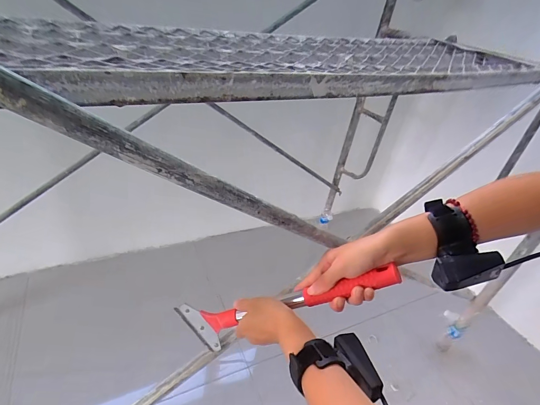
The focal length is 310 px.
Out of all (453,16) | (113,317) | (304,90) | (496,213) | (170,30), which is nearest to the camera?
(496,213)

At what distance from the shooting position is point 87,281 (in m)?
1.525

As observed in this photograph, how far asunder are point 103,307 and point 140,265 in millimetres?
254

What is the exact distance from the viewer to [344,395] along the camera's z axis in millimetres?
297

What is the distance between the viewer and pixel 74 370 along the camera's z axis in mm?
1420

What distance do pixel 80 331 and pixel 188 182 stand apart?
1580mm

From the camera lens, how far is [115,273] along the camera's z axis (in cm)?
157.1

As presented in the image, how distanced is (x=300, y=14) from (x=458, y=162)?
0.851 metres

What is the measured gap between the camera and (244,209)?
314mm

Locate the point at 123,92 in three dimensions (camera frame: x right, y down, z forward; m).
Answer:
(-0.173, -0.130, 0.372)

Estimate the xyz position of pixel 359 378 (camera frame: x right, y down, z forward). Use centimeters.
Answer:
(9.5, 18.8, 33.4)

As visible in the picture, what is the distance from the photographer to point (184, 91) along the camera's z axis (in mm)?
406

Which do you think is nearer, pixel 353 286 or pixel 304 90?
pixel 353 286

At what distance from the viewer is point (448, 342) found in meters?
1.429

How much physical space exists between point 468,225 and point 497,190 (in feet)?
0.178

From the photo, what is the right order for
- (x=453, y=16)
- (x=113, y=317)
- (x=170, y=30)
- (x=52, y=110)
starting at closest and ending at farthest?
(x=52, y=110)
(x=170, y=30)
(x=453, y=16)
(x=113, y=317)

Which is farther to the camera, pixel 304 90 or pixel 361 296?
pixel 304 90

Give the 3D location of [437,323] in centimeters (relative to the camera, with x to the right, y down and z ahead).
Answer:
(76.5, 55.1, 143.2)

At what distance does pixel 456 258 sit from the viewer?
1.144ft

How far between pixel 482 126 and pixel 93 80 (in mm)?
2292

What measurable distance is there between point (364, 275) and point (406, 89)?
16.77 inches

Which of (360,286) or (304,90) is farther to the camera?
(304,90)

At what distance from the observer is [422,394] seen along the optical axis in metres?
1.289
